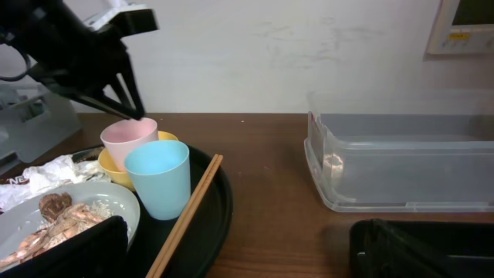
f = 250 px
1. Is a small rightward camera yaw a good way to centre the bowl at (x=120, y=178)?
No
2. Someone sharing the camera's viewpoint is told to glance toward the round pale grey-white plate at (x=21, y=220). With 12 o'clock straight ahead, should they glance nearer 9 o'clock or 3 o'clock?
9 o'clock
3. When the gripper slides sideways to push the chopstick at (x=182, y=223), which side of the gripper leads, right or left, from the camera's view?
Left
